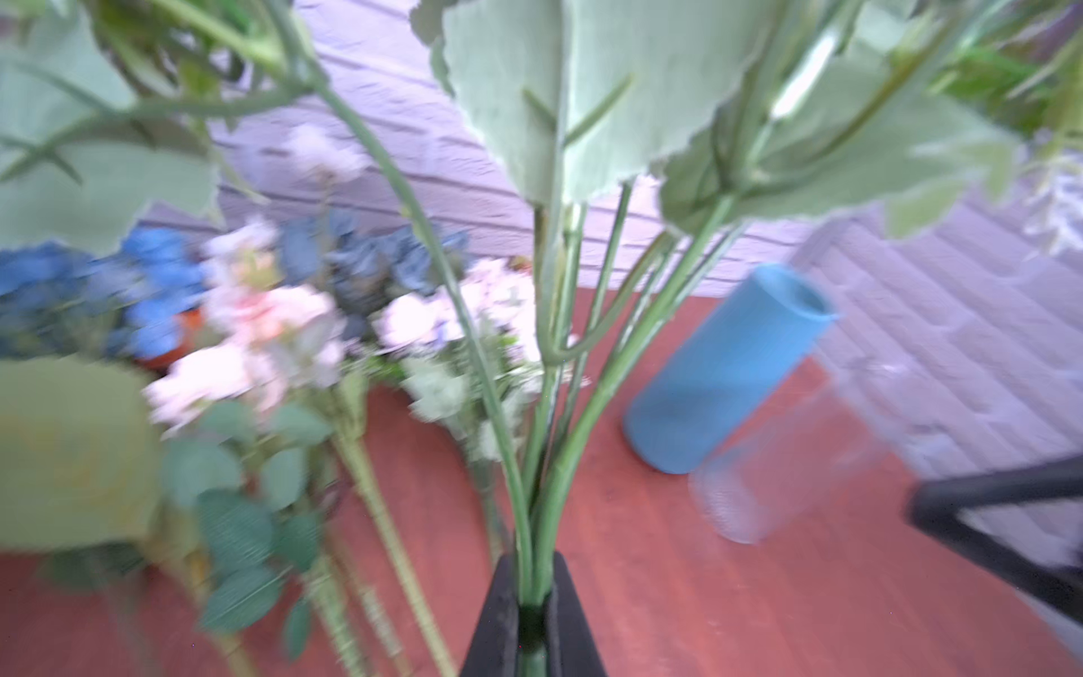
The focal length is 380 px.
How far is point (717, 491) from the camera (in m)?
0.391
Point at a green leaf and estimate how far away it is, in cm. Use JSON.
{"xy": [246, 596], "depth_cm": 22.4}
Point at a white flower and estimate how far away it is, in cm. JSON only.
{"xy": [404, 325], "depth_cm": 30.1}
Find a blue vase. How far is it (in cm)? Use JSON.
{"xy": [761, 330], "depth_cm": 31.1}
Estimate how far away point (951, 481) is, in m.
0.133
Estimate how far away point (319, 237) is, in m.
0.335
